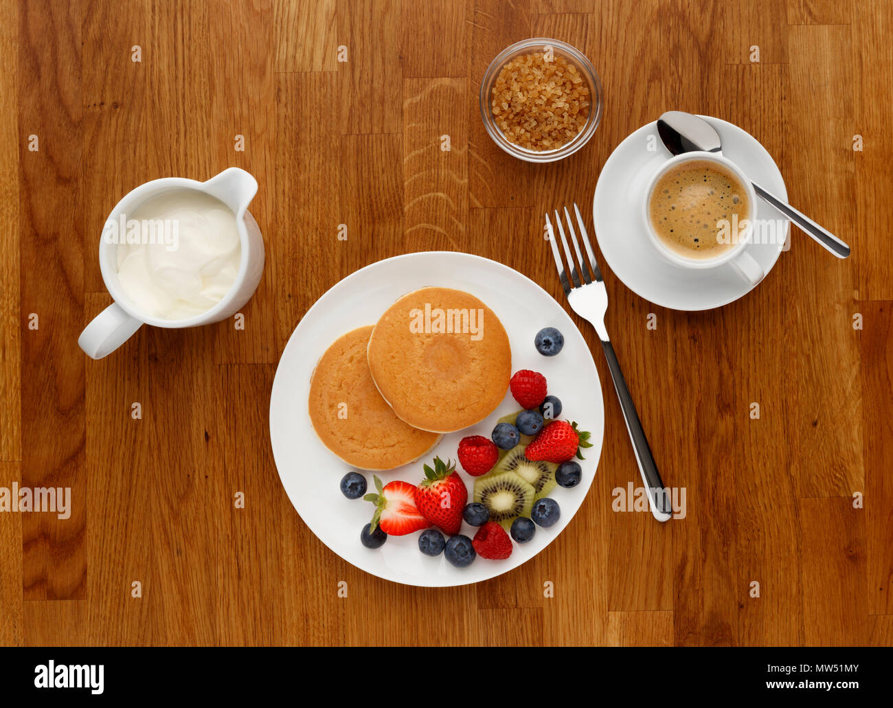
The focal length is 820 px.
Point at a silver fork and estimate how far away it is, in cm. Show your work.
Position in the image: (594, 312)
Edge pixels: (556, 211), (666, 519)
Size in the image = sqrt((666 - 556)^2 + (519 - 211)^2) = 327 px
Real size: about 20.5 cm
Depth = focal length * real size / size in the image = 820 * 20.5 / 327 = 51.4 cm
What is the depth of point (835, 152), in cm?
52.1
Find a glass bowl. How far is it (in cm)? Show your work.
Position in the image: (571, 59)
Edge pixels: (539, 161), (545, 38)
Size in the image = sqrt((545 - 539)^2 + (161 - 38)^2) = 123 px
Real size: about 7.7 cm
Depth = focal length * real size / size in the image = 820 * 7.7 / 123 = 51.3 cm
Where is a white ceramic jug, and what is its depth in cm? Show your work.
Position in the image: (228, 306)
Edge pixels: (83, 349), (256, 188)
Size in the image = sqrt((256 - 83)^2 + (349 - 188)^2) = 236 px
Real size: about 13.5 cm
Depth = focal length * real size / size in the image = 820 * 13.5 / 236 = 46.9 cm
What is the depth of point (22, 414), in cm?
52.7
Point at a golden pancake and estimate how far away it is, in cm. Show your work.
Position in the image: (440, 359)
Edge pixels: (398, 300), (483, 418)
Size in the image = sqrt((483 - 398)^2 + (418 - 300)^2) = 145 px
Real size: about 8.7 cm
Depth = focal length * real size / size in the image = 820 * 8.7 / 145 = 49.2 cm
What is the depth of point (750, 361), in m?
0.523
